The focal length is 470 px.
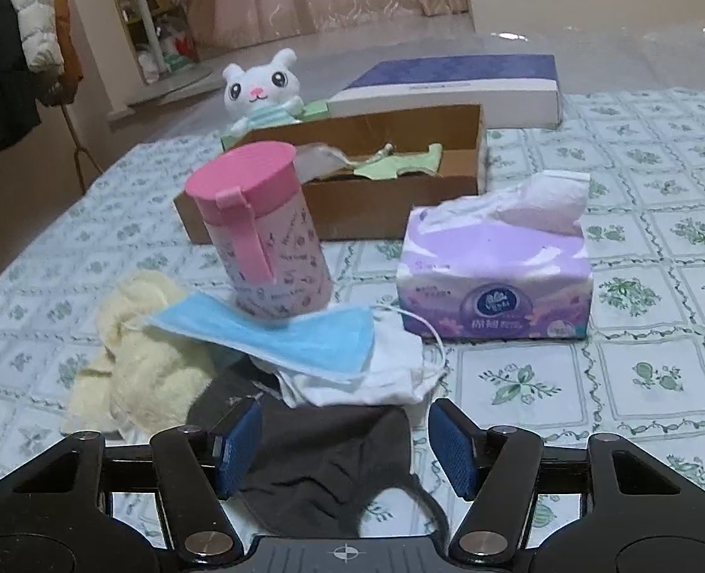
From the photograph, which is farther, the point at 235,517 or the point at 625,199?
the point at 625,199

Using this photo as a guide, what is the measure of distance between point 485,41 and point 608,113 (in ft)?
2.16

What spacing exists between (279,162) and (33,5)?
117.4 cm

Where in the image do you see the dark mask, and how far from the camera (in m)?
(327, 464), 0.247 m

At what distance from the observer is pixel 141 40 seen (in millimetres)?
1776

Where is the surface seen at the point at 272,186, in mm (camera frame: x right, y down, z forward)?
(-58, -73, 333)

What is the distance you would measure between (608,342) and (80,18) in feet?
6.74

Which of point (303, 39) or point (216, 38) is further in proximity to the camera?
point (216, 38)

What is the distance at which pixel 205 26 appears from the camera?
82.63 inches

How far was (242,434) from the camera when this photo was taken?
111 mm

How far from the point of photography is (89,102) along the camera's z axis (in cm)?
162.0

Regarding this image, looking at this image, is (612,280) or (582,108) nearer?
(612,280)

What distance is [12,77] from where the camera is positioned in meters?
0.89

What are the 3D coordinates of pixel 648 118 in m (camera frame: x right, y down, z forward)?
(0.453, -0.259, 0.579)

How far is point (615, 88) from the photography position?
2.296 feet

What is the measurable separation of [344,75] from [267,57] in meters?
0.85

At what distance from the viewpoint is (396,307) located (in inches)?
15.21

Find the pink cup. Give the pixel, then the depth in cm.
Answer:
(261, 232), 34.3 cm

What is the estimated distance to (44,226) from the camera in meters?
1.46
